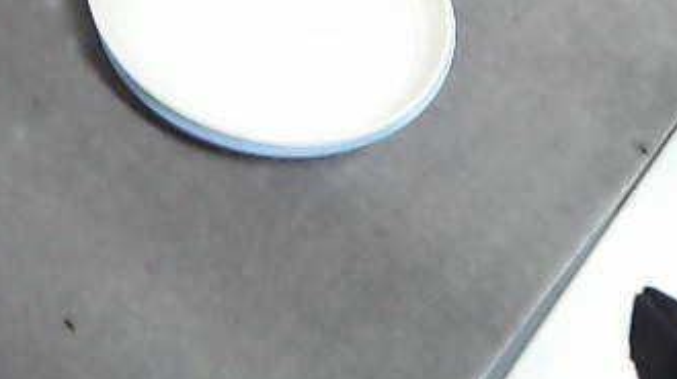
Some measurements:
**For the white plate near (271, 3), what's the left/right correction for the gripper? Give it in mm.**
12 millimeters to the left

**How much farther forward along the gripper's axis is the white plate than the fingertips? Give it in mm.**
Approx. 408 millimeters

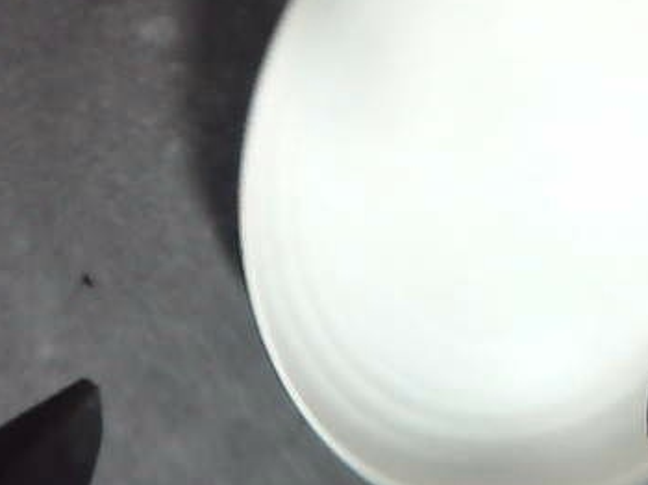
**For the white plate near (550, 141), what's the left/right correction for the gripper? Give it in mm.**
51 millimeters to the right

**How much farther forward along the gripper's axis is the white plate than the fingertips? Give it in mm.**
Approx. 139 millimeters

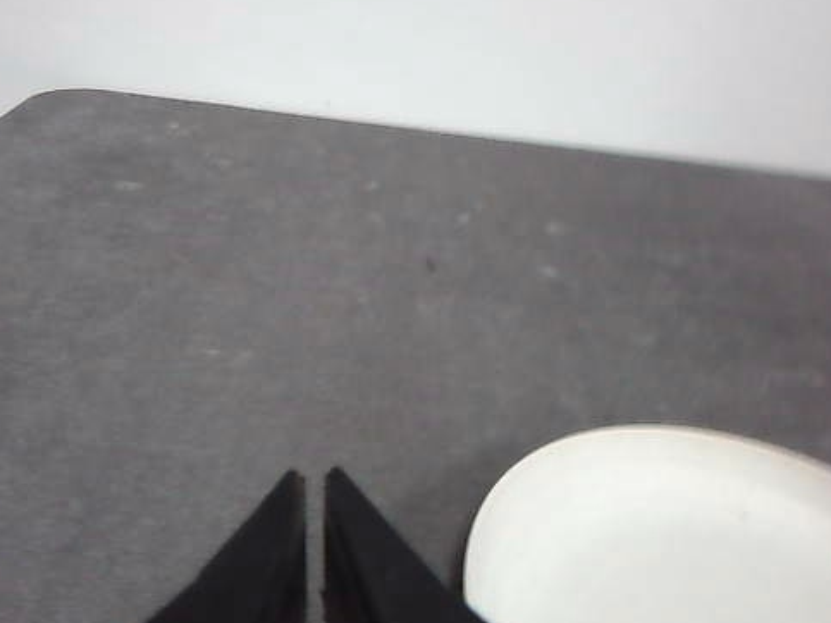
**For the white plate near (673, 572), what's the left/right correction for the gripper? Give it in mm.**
132 millimeters to the right

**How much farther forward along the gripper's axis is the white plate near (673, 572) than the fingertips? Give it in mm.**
Approx. 134 millimeters

